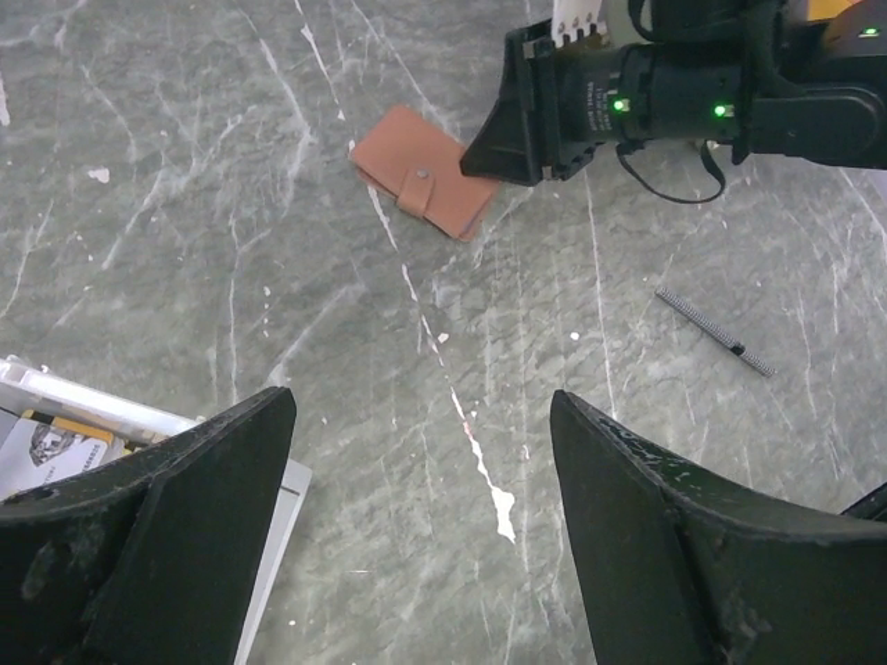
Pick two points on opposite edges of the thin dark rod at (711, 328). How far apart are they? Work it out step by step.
Actual size ≈ 13.0 cm
Edge pixels: (658, 288), (773, 374)
Size in the image = sqrt((773 - 658)^2 + (374 - 288)^2) = 144 px
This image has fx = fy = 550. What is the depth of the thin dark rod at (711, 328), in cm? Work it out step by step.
Distance = focal length * actual size / size in the image = 550 * 13.0 / 144 = 49.7 cm
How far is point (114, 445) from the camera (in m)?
0.300
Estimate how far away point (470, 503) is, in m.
0.370
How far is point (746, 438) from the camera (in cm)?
45.8
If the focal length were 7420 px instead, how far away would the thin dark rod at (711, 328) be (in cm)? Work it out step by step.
Distance = focal length * actual size / size in the image = 7420 * 13.0 / 144 = 669.9 cm
